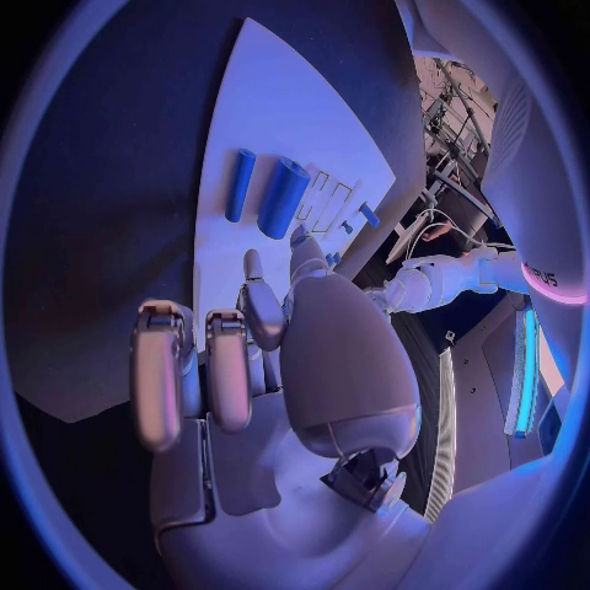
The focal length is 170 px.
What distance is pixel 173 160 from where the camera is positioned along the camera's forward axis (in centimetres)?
8.4

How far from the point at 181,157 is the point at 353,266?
2.076 feet

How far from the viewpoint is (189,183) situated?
104mm

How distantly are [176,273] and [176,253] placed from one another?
23 mm

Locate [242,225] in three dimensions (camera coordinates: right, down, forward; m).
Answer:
(-0.051, -0.059, 0.167)

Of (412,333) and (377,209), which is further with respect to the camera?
(412,333)

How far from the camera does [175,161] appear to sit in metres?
0.09

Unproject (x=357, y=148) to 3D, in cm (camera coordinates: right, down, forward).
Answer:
(8.9, -15.7, 17.7)

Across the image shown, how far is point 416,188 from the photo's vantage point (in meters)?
0.46

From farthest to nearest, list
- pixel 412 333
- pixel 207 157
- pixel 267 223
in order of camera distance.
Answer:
1. pixel 412 333
2. pixel 267 223
3. pixel 207 157

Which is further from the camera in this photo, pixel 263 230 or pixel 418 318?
pixel 418 318

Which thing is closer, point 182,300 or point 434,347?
point 182,300

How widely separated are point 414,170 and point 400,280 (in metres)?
0.27

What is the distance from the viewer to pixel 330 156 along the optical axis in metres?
0.17

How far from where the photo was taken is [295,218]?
195 millimetres

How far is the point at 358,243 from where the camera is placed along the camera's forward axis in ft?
1.54

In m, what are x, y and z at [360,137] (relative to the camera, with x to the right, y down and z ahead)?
(0.091, -0.164, 0.166)

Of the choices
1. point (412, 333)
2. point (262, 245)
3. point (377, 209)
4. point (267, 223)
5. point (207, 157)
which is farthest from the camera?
point (412, 333)

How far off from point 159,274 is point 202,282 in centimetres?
5.6

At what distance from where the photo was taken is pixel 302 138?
131 millimetres

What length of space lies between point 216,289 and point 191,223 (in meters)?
0.10

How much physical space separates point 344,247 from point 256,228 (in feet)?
0.92

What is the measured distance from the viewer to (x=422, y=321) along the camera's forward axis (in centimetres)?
220.6
